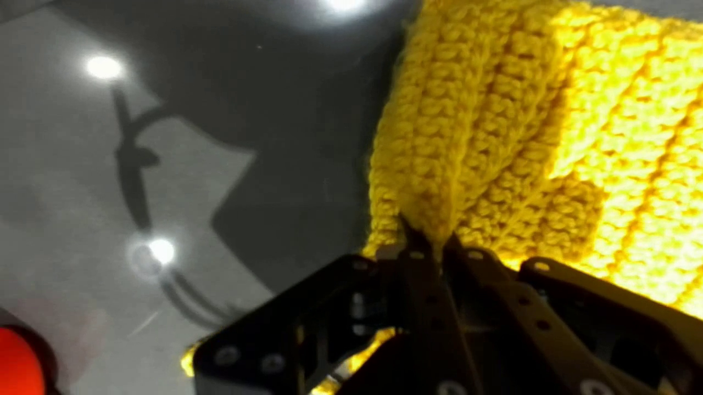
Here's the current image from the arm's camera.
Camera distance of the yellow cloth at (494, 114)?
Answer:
about 151 mm
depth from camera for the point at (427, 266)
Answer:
about 119 mm
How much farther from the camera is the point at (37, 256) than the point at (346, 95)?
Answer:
about 47 mm
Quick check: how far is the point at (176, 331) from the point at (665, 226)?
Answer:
about 238 mm
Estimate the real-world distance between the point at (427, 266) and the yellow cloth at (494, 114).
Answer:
about 68 mm
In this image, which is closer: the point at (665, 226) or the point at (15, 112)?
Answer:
the point at (665, 226)
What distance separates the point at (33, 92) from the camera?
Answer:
about 197 mm
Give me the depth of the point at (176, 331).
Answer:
about 225 mm
